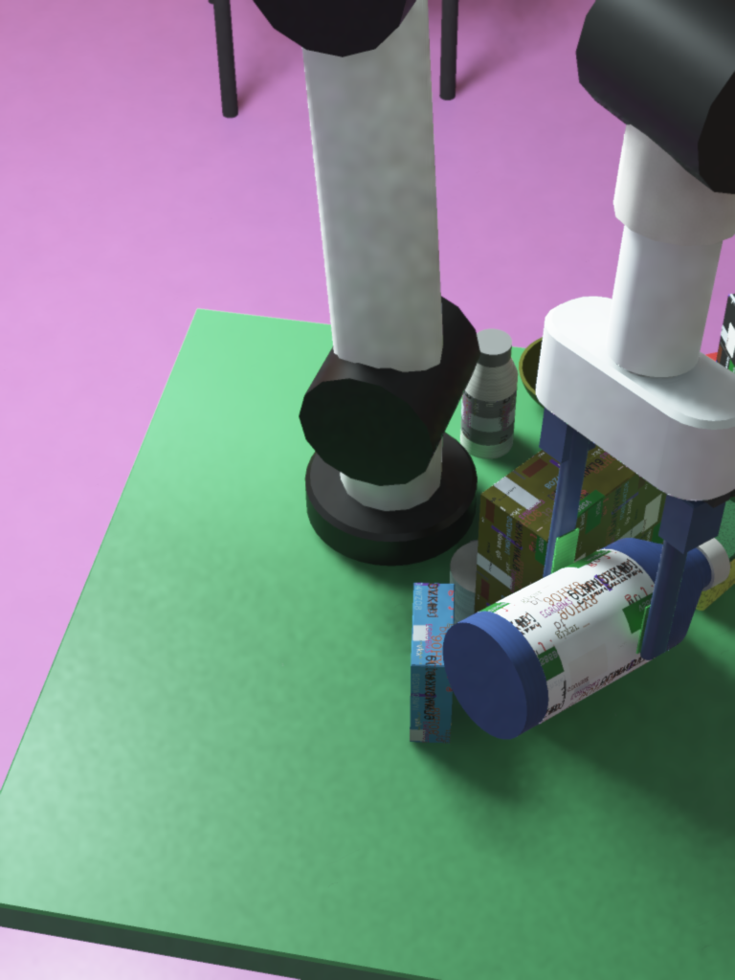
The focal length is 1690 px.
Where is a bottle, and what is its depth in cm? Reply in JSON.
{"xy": [490, 398], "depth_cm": 130.3}
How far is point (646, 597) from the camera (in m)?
0.90
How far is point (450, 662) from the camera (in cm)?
90.3
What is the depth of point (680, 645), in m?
1.22
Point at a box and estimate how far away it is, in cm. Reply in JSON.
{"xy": [430, 663], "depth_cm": 110.0}
